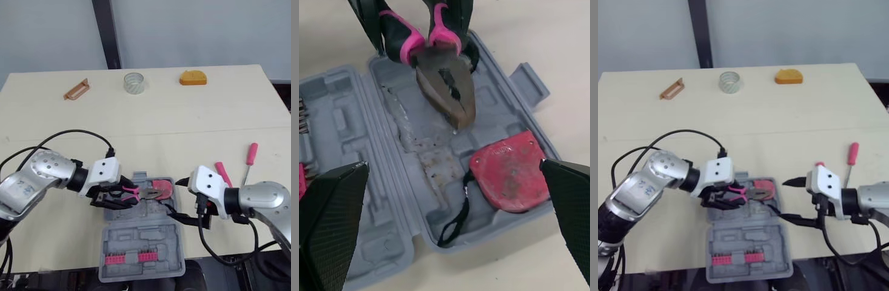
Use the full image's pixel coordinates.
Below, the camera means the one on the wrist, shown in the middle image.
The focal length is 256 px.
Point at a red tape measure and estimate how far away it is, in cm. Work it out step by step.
Pixel: (509, 172)
Opposite edges: (497, 141), (530, 208)
Apparent size = sqrt((530 - 497)**2 + (208 - 141)**2) = 75 px
Physical size ~ 5.8 cm
Depth = focal length * physical size / apparent size = 256 * 5.8 / 75 = 19.8 cm
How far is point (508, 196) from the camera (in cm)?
18.9
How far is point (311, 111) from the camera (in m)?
0.253
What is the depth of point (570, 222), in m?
0.081
